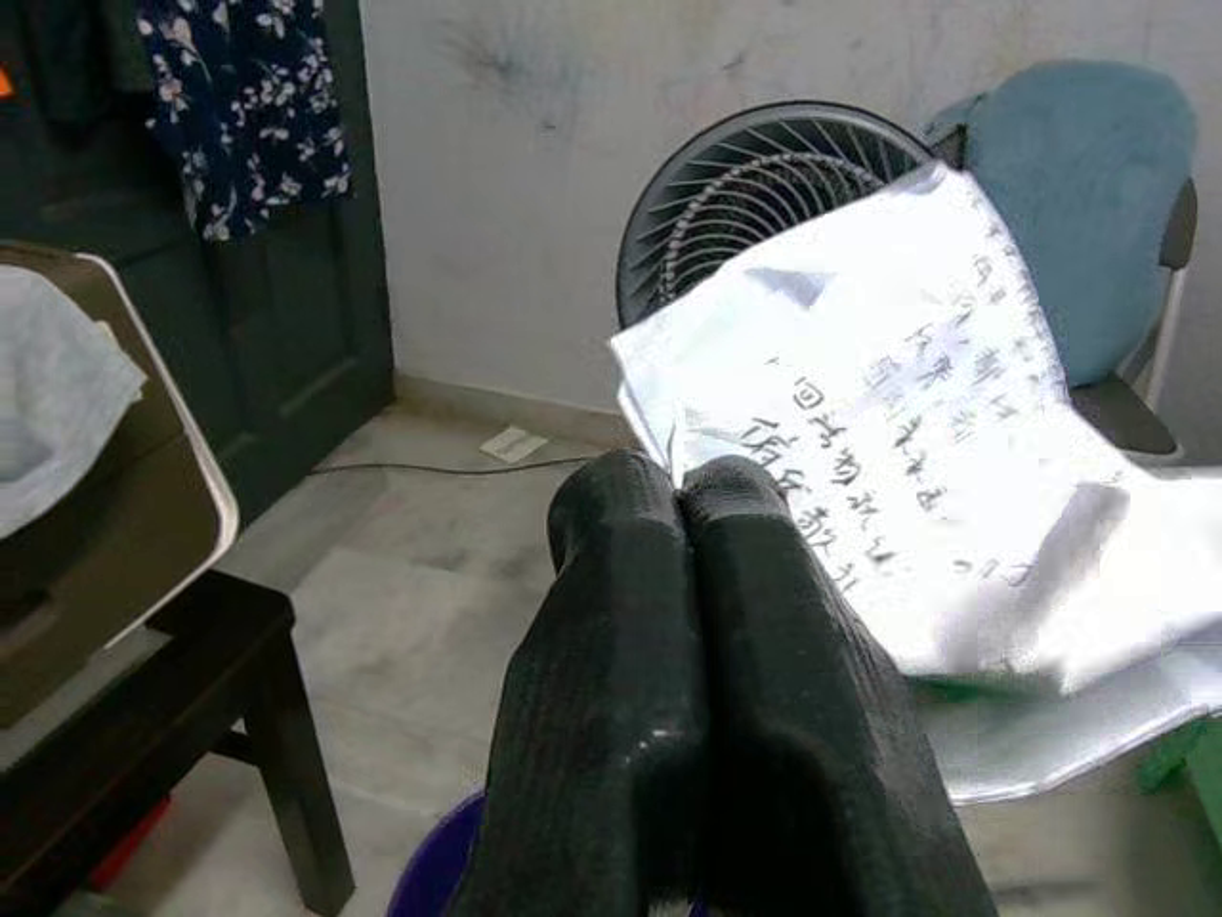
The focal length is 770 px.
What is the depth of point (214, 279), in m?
1.055
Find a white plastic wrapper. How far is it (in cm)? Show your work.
Pixel: (898, 480)
Edge pixels: (753, 246), (1106, 673)
Size in pixels = √((1106 - 753)² + (673 - 246)²) = 554 px
Real size ≈ 8.1 cm
Depth = focal length · real size / size in pixels = 770 · 8.1 / 554 = 11.3 cm
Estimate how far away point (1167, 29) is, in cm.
99.8
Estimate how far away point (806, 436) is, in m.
0.120
